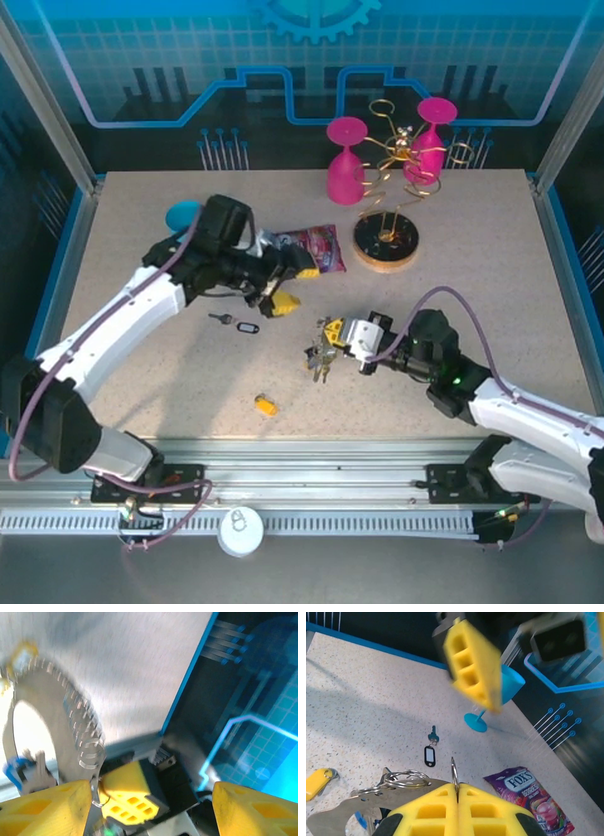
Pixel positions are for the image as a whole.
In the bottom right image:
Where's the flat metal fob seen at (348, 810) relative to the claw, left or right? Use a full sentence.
With respect to the fingers, the flat metal fob seen at (348, 810) is located on the left.
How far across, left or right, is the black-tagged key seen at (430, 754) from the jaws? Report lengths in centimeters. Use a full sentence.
The TCP must translate sideways to align with the black-tagged key seen at (430, 754), by 5.3 centimeters left.
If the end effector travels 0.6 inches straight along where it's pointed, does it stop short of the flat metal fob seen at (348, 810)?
Yes
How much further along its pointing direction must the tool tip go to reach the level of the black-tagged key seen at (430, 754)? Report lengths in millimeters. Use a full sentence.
Looking down the gripper's axis, the fingertips are behind the black-tagged key seen at (430, 754) by 227 millimeters.
